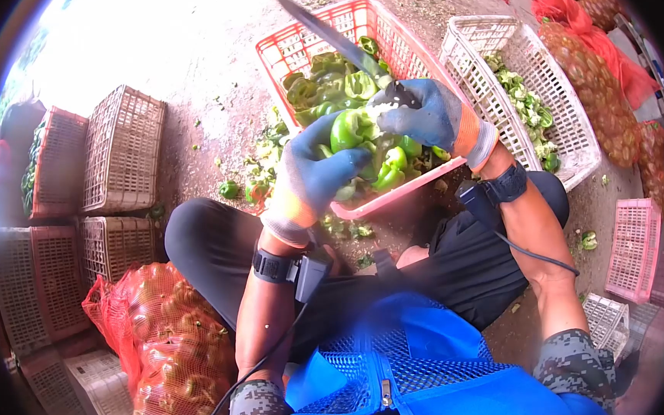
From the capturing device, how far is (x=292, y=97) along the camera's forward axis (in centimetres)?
55.1

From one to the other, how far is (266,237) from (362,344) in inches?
8.81

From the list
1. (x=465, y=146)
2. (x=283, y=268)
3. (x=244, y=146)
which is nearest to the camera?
(x=465, y=146)

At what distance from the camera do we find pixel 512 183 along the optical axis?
0.212m

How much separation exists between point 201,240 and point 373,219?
504 millimetres

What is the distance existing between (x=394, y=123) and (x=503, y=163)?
13.5 cm

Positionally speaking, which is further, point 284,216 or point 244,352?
point 244,352

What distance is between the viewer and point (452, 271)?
12.74 inches

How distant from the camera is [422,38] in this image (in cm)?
70.2

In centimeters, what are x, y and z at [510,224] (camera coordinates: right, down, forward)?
(23.7, 1.8, 24.9)

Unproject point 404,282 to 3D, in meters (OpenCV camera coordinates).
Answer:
(0.116, 0.118, 0.351)

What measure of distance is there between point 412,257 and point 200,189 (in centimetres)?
73.9

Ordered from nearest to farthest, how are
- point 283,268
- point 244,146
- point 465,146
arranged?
1. point 465,146
2. point 283,268
3. point 244,146

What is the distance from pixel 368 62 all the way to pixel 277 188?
626 millimetres

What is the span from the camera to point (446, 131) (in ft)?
0.704

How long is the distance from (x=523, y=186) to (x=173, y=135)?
1113 mm

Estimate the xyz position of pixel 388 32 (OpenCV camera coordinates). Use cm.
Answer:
(14.5, -46.8, 48.9)

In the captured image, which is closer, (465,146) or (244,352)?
(465,146)

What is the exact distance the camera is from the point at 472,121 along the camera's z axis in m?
0.214

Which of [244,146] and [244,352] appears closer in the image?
[244,352]

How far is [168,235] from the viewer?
290 millimetres

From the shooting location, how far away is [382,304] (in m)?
0.364

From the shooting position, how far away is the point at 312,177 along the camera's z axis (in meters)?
0.225
